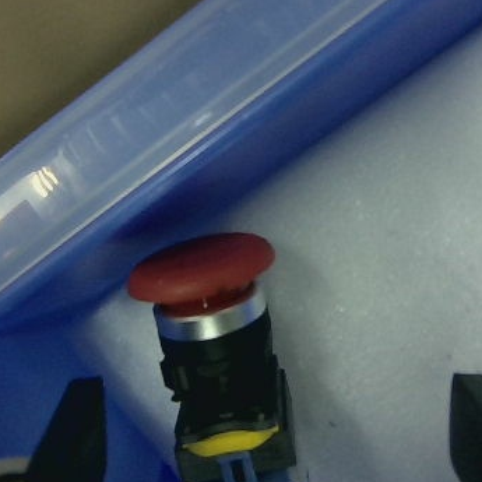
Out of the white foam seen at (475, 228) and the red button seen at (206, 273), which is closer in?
The red button is the nearer one.
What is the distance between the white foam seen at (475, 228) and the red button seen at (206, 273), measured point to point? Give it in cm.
Just about 9 cm.
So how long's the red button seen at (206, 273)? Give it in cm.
Around 4 cm long.
